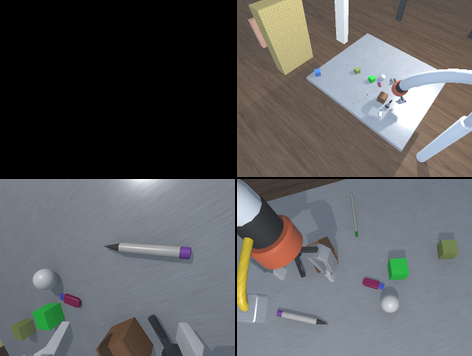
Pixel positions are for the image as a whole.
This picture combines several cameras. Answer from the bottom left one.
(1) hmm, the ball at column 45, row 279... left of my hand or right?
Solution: Going by the photo, left.
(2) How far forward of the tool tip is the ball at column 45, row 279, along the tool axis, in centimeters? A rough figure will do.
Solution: 10 cm forward.
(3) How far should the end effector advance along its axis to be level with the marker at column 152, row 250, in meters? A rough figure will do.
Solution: Roughly 0.05 m ahead of the tips.
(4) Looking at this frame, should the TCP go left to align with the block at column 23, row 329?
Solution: yes
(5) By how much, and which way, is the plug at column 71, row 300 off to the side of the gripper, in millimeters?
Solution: 96 mm to the left to line up with the plug at column 71, row 300.
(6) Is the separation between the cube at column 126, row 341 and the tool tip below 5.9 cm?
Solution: yes
